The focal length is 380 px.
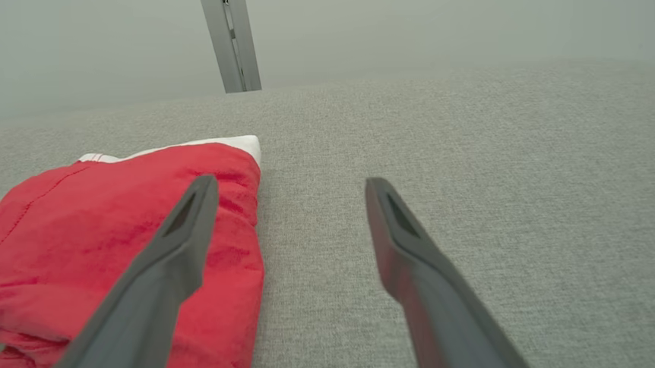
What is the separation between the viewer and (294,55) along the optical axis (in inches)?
27.72

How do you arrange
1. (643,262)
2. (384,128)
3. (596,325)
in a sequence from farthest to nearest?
1. (384,128)
2. (643,262)
3. (596,325)

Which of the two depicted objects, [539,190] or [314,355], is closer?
[314,355]

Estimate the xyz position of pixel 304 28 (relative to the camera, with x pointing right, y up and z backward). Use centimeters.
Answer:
(-4.2, 28.7, -67.4)

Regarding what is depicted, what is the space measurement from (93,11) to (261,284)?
68.4cm

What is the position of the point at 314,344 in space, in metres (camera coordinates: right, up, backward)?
(-0.007, -0.077, -0.187)

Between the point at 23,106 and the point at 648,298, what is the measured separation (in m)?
0.990

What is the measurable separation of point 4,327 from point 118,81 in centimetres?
67.9

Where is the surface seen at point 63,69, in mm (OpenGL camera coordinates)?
(-533, 231, -678)

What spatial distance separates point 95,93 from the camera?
0.717 meters

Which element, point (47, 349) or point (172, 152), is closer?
point (47, 349)

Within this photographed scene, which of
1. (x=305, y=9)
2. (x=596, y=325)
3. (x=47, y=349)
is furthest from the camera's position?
(x=305, y=9)

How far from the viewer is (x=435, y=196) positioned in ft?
0.847

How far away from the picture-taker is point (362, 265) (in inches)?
8.60

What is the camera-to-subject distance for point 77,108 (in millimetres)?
733

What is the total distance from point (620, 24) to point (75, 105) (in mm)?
1074

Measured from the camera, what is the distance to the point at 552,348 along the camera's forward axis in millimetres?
183

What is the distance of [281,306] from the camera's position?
0.662 ft

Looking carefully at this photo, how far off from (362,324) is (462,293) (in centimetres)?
12.9

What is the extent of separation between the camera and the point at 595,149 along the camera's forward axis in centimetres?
29.2

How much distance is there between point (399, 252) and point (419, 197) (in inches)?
7.03

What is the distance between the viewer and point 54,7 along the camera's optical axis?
1.986 ft

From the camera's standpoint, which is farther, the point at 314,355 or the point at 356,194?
the point at 356,194
